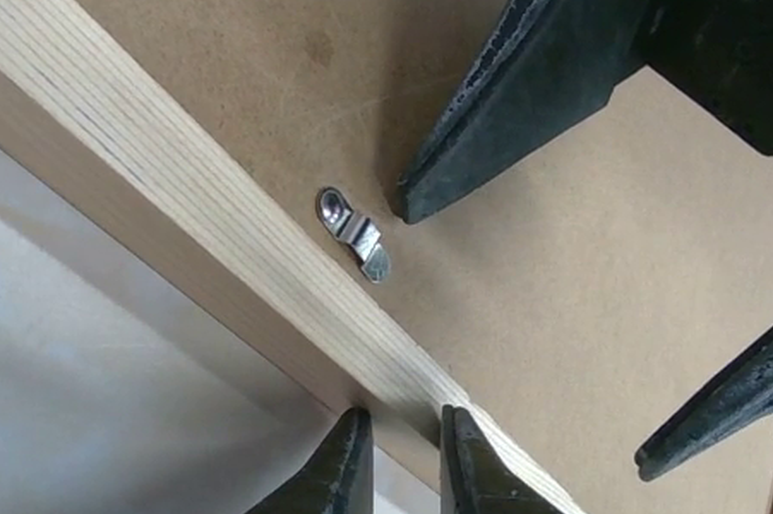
1. How much farther forward along the approach axis is the small metal clip near (x=348, y=227) than the fingertips?
2.4 centimeters ahead.
2. Check whether the end effector's approach axis comes within 2 centimeters of the small metal clip near (x=348, y=227).
no
